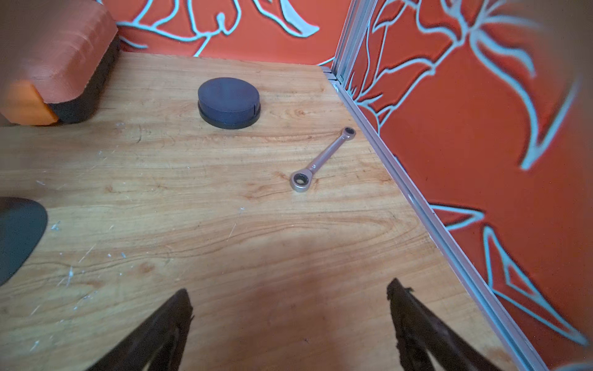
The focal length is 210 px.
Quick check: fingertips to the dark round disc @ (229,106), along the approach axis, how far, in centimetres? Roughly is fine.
21
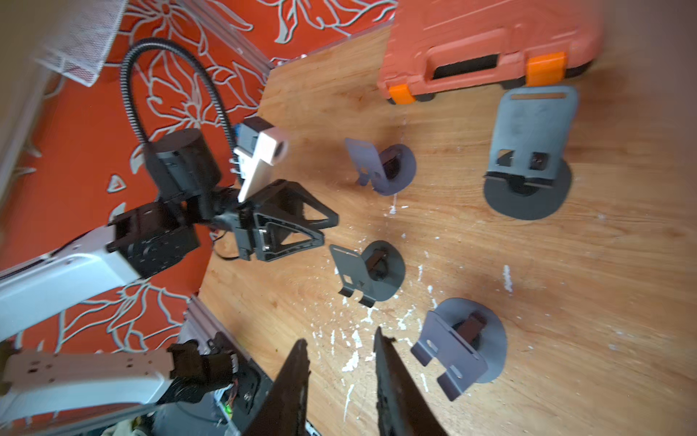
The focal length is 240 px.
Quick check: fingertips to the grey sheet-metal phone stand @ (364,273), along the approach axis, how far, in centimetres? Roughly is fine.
18
